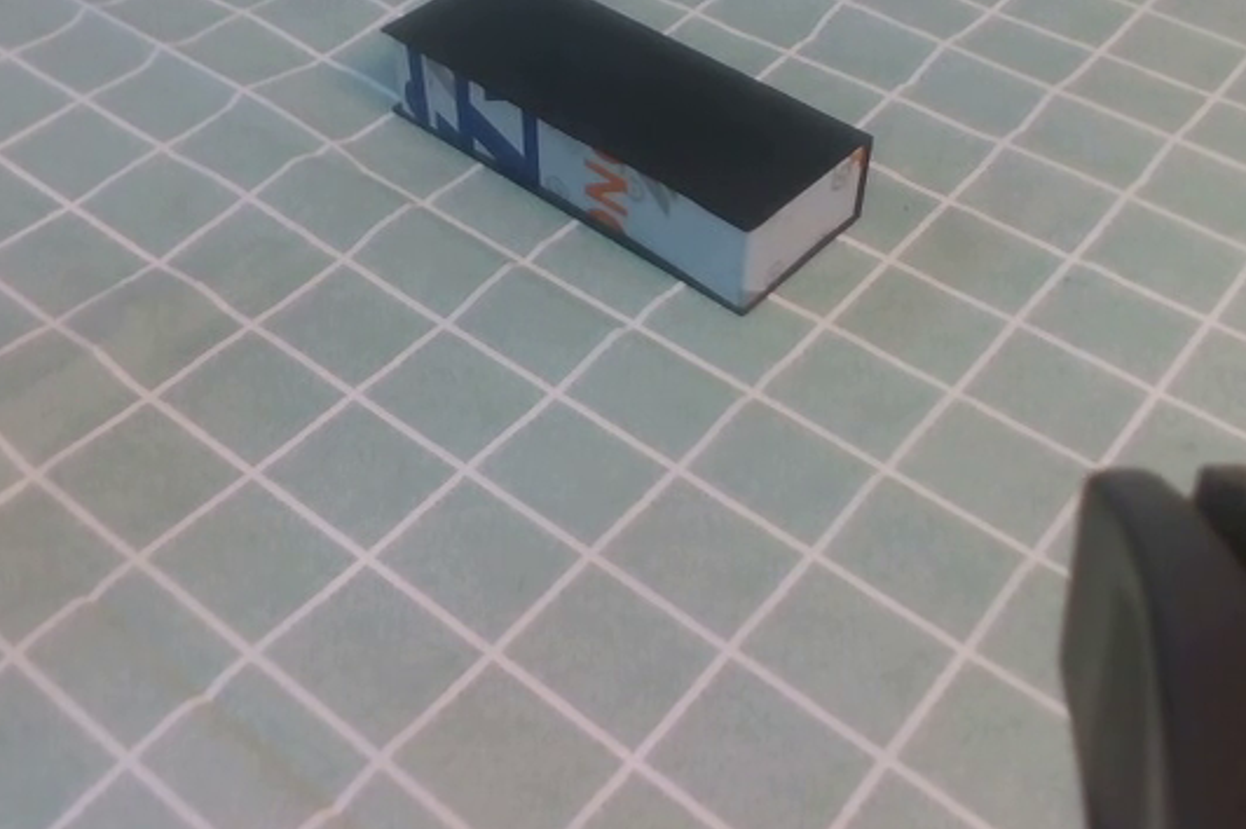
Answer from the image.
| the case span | 7 inches. |
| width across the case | 3 inches. |
